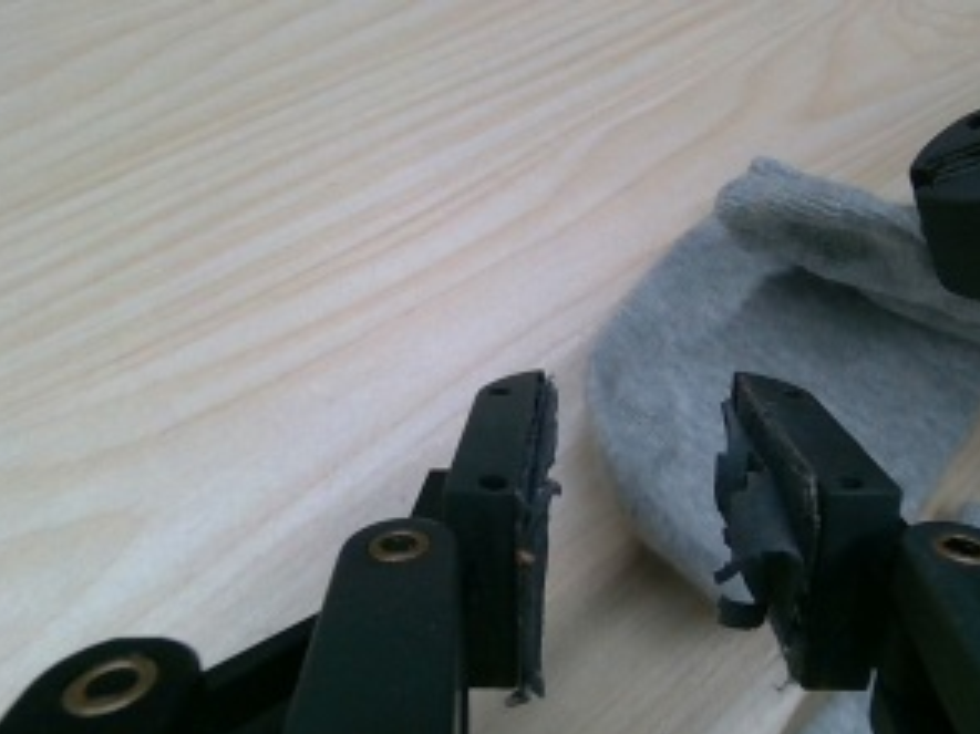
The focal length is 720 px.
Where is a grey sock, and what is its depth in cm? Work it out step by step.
Position in the image: (795, 293)
Endpoints: (688, 236), (936, 476)
Apparent size = sqrt((936 - 688)**2 + (476 - 236)**2) = 345 px
Actual size ~ 7.8 cm
Distance = focal length * actual size / apparent size = 720 * 7.8 / 345 = 16.3 cm
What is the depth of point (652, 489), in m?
0.12
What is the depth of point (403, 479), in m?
0.14
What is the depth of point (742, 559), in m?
0.08
